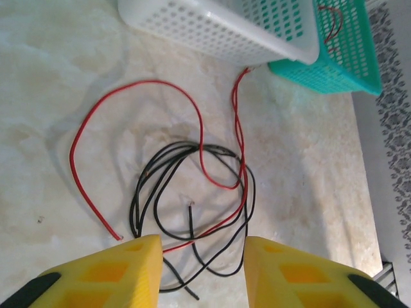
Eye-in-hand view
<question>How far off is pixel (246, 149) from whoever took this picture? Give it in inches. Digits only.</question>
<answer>14.2</answer>
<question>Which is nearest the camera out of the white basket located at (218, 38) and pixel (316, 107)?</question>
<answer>white basket located at (218, 38)</answer>
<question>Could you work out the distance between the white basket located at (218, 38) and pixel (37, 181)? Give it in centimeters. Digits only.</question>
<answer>22.3</answer>
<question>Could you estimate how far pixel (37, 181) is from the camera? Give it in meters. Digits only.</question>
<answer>0.194</answer>
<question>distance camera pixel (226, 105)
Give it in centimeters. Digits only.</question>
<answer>35.2</answer>
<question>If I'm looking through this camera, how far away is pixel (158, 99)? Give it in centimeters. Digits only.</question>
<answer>28.1</answer>
